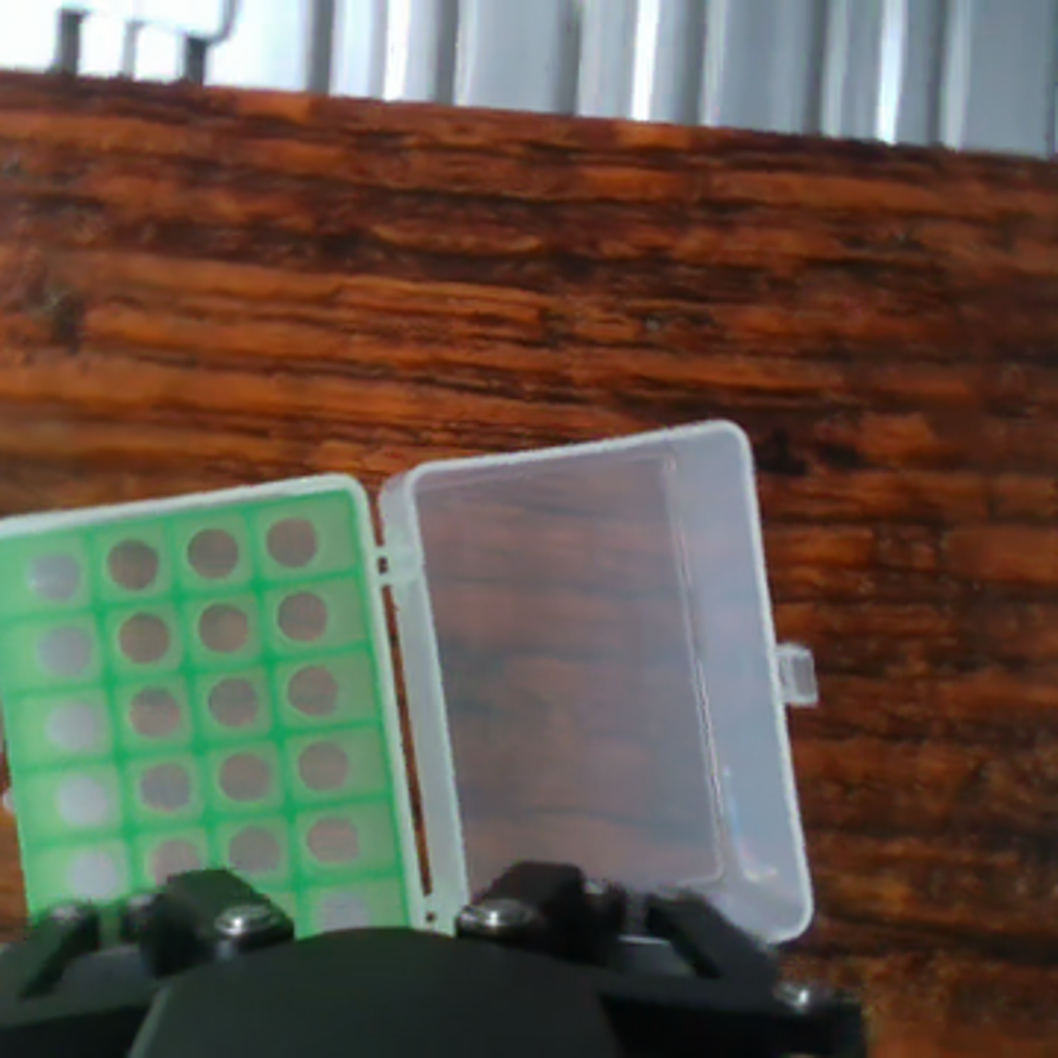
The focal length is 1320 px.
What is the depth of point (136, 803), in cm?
29.2
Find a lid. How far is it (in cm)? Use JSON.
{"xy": [603, 677], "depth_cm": 42.1}
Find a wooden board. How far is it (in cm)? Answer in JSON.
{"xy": [224, 289], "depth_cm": 42.5}
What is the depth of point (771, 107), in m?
0.43
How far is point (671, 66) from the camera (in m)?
0.43
